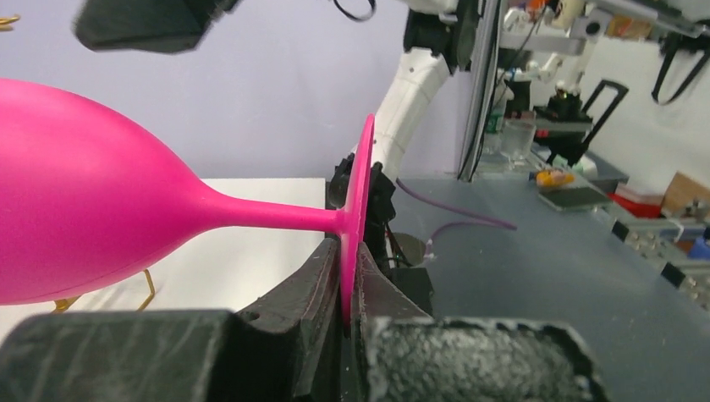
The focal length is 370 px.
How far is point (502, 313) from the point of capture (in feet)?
1.58

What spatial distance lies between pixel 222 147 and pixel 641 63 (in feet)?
8.88

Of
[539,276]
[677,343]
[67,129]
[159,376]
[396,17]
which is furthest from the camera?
[396,17]

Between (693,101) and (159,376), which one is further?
(693,101)

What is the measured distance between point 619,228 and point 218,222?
0.75 m

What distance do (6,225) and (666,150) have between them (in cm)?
290.0

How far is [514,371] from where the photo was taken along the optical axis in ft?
0.10

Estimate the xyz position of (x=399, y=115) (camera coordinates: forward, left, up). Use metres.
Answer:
(0.500, -0.061, 0.116)

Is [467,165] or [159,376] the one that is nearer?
[159,376]

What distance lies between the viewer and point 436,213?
69.9cm

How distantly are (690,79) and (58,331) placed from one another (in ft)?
9.26

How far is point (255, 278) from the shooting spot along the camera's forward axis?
53.3cm

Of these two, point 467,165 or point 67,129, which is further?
point 467,165

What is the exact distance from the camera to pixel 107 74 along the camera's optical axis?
2.372 feet

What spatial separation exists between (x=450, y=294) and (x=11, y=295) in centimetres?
47.6

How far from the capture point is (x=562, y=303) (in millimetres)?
502

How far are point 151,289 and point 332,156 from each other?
0.46 meters

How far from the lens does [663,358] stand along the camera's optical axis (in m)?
0.43

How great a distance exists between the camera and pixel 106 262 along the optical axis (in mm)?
117

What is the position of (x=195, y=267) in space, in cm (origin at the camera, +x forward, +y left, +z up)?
(54.9, 23.9, -9.9)

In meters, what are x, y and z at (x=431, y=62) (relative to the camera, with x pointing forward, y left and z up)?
(0.487, -0.102, 0.185)

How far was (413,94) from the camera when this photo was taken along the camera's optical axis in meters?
0.50

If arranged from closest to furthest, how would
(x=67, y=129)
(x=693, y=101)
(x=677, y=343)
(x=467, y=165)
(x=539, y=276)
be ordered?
(x=67, y=129) → (x=677, y=343) → (x=539, y=276) → (x=467, y=165) → (x=693, y=101)
